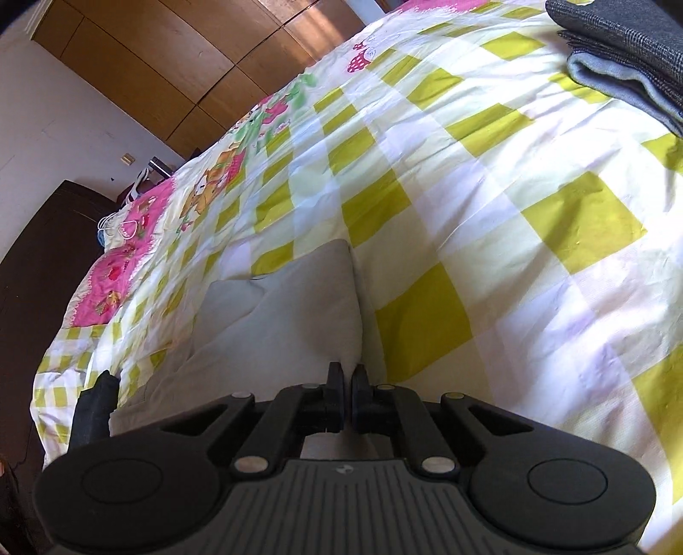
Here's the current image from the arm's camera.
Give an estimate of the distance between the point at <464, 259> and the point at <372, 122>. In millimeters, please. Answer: About 226 millimeters apart.
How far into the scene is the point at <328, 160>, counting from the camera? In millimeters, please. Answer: Its depth is about 331 millimeters.
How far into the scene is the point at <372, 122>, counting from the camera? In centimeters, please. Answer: Depth: 31.1 centimeters.
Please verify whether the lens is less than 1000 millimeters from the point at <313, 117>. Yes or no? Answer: Yes
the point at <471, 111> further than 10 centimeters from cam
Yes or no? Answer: Yes
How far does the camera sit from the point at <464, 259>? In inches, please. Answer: 6.5 inches from the camera.
